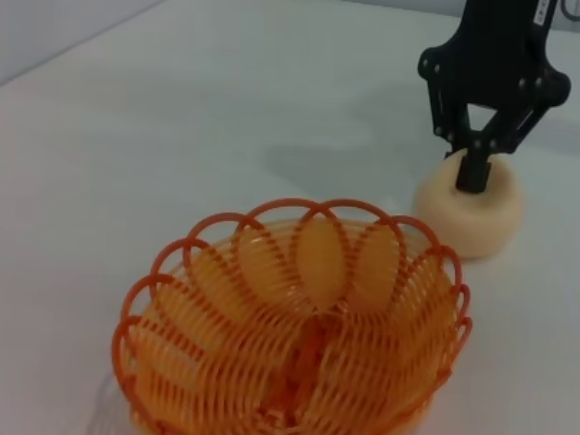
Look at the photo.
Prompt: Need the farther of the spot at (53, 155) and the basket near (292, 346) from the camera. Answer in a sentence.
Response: The farther one is the spot at (53, 155).

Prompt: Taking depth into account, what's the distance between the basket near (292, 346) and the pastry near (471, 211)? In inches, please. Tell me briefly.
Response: approx 5.1 in

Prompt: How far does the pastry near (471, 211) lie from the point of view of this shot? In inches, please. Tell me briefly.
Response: About 17.2 in from the camera.

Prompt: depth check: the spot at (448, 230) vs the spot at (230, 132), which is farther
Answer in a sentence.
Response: That's the spot at (230, 132).

